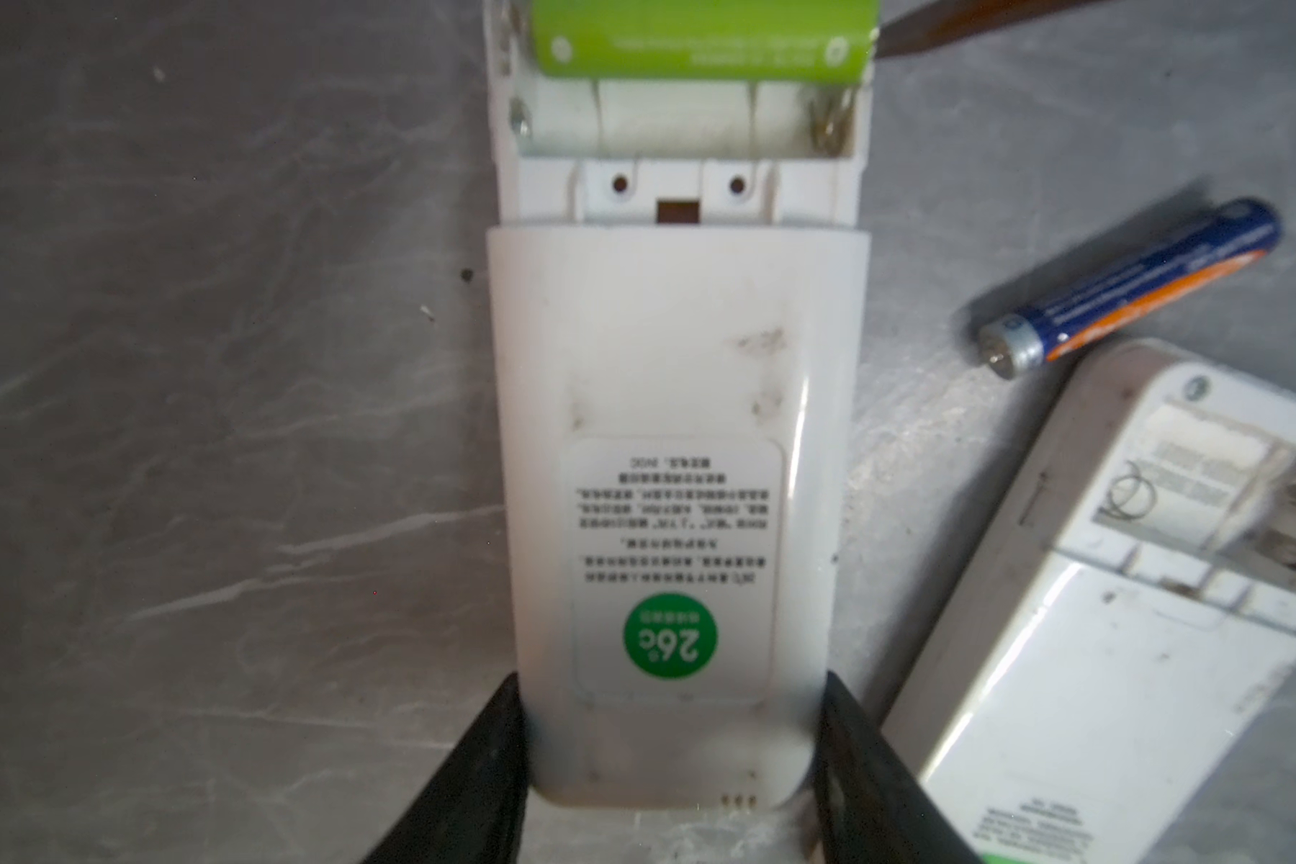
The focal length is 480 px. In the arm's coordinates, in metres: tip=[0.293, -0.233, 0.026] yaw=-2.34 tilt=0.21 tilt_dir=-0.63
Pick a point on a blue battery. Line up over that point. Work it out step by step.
Blue battery: pixel (1238, 232)
Spot straight below the gripper: (668, 703)
Gap right in the picture ≈ 0.090 m
Gap up in the picture ≈ 0.081 m
Picture right, in the arm's axes = (cos(yaw), sin(yaw)) = (cos(-2.34), sin(-2.34)) = (-0.696, -0.718)
Picture up, in the arm's axes = (-sin(yaw), cos(yaw)) = (0.718, -0.696)
Move = gap right · picture right + gap up · picture up = 0.090 · (-0.696, -0.718) + 0.081 · (0.718, -0.696) = (-0.004, -0.121) m
Target = tip + move = (0.293, -0.233) + (-0.004, -0.121) = (0.289, -0.354) m
Length of the move = √((-0.004)² + (-0.121)²) = 0.121 m
Lined up before moving (within 0.02 m)? 0.121 ≥ 0.02, so no
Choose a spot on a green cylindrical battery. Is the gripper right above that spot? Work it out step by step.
Green cylindrical battery: pixel (744, 40)
Spot straight below the gripper: (668, 703)
Gap right in the picture ≈ 0.010 m
Gap up in the picture ≈ 0.102 m
Picture right, in the arm's axes = (cos(yaw), sin(yaw)) = (cos(-2.34), sin(-2.34)) = (-0.696, -0.718)
Picture up, in the arm's axes = (-sin(yaw), cos(yaw)) = (0.718, -0.696)
Move = gap right · picture right + gap up · picture up = 0.010 · (-0.696, -0.718) + 0.102 · (0.718, -0.696) = (0.066, -0.078) m
Target = tip + move = (0.293, -0.233) + (0.066, -0.078) = (0.359, -0.311) m
Length of the move = √(0.066² + (-0.078)²) = 0.102 m
Lined up (within 0.02 m)? 0.102 ≥ 0.02, so no
